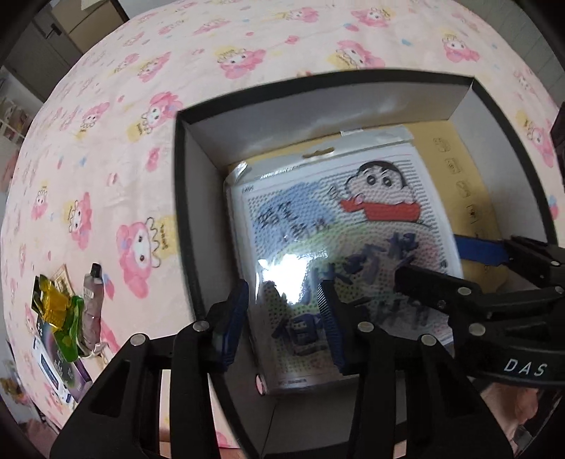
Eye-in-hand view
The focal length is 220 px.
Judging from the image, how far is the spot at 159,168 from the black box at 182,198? ~15 cm
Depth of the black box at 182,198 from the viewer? ~11 cm
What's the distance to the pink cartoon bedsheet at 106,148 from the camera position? ~24 cm
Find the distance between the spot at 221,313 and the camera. ~9 cm
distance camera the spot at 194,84 ~25 cm
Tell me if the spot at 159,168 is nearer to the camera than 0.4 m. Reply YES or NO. YES
